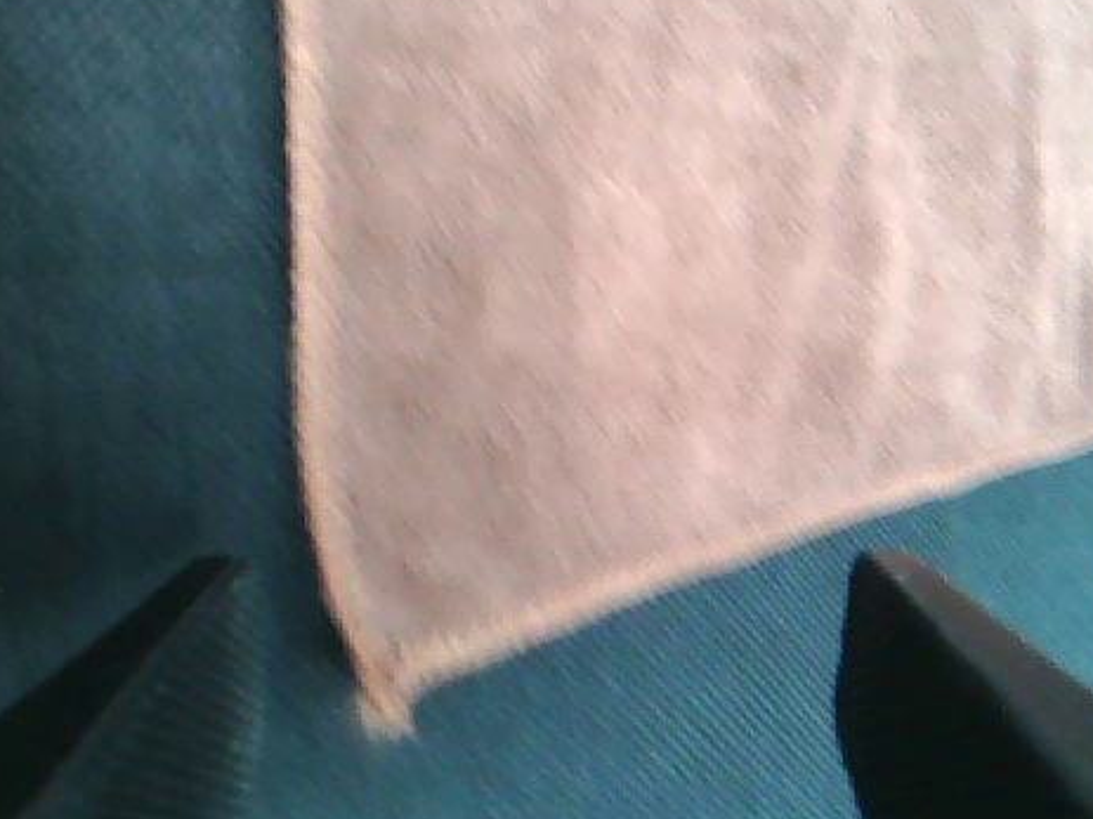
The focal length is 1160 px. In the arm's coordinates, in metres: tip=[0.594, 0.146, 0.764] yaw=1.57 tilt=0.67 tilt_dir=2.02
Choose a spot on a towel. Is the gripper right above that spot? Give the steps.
Towel: pixel (744, 220)
Spot straight below the gripper: (361, 547)
Gap right in the image ≈ 0.076 m
Gap up in the image ≈ 0.044 m
Image right, in the arm's axes = (cos(yaw), sin(yaw)) = (cos(1.57), sin(1.57)) = (0.001, 1.000)
Image up, in the arm's axes = (-sin(yaw), cos(yaw)) = (-1.000, 0.001)
Move = gap right × image right + gap up × image up = 0.076 × (0.001, 1.000) + 0.044 × (-1.000, 0.001) = (-0.044, 0.076) m
Goal = tip + move = (0.594, 0.146) + (-0.044, 0.076) = (0.550, 0.222) m
Length of the move = √((-0.044)² + 0.076²) = 0.088 m
Lined up (within 0.02 m)? 0.088 ≥ 0.02, so no
